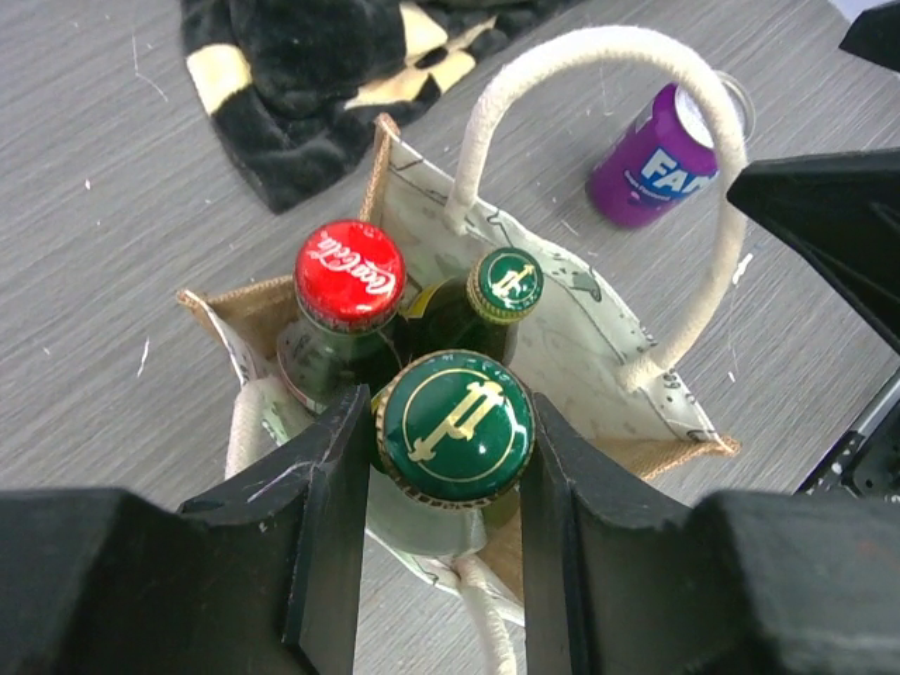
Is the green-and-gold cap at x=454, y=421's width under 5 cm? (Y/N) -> Y.
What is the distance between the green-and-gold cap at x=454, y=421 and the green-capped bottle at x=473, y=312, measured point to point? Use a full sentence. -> distance from the green-and-gold cap at x=454, y=421 to the green-capped bottle at x=473, y=312 is roughly 11.3 cm
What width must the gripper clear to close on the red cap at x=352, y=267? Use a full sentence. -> The red cap at x=352, y=267 is roughly 2.6 cm across.
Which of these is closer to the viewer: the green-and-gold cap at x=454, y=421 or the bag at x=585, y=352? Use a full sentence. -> Looking at the green-and-gold cap at x=454, y=421 and the bag at x=585, y=352, the camera sits closer to the green-and-gold cap.
